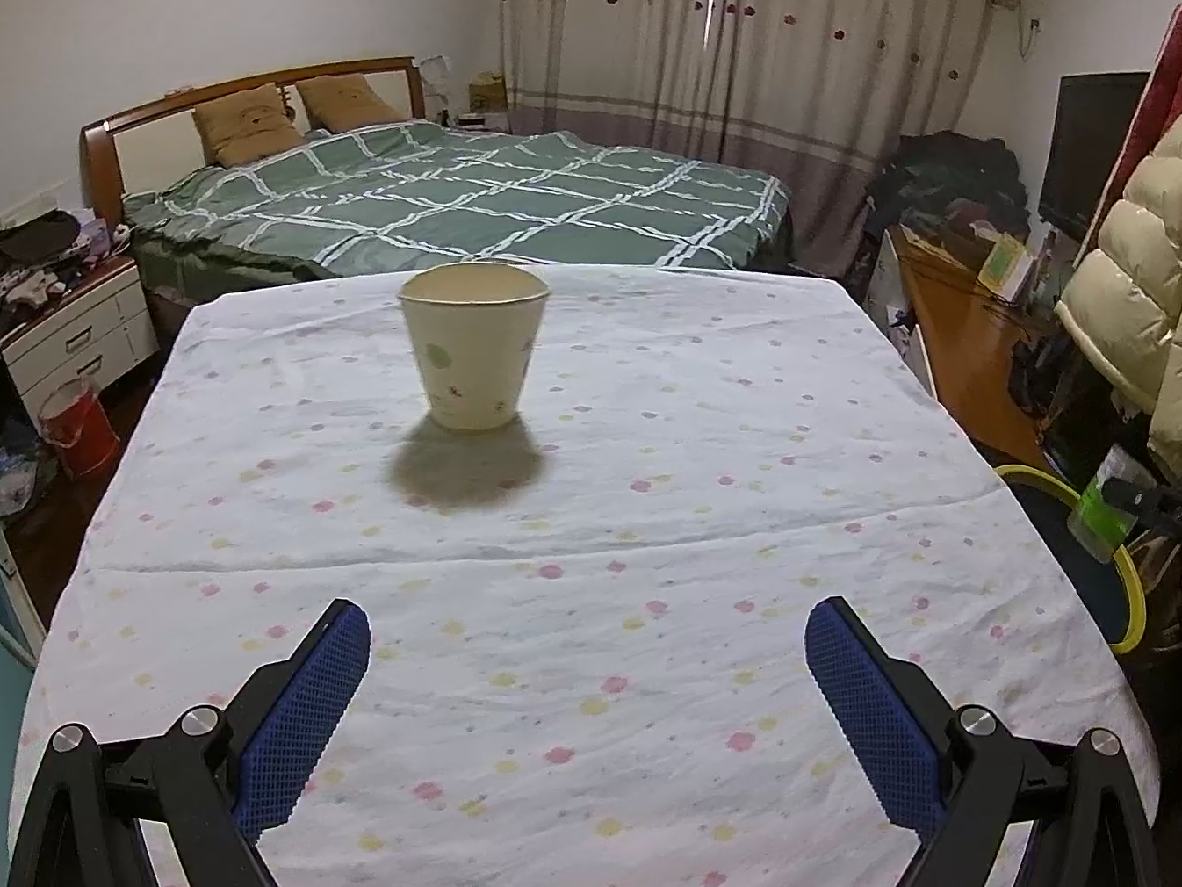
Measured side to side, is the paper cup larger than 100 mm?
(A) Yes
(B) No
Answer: (B)
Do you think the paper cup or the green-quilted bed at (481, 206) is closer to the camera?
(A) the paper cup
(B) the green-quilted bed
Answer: (A)
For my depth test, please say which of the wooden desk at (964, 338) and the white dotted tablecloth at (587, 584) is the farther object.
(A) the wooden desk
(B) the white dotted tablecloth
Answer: (A)
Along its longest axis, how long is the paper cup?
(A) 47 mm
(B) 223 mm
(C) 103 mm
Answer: (C)
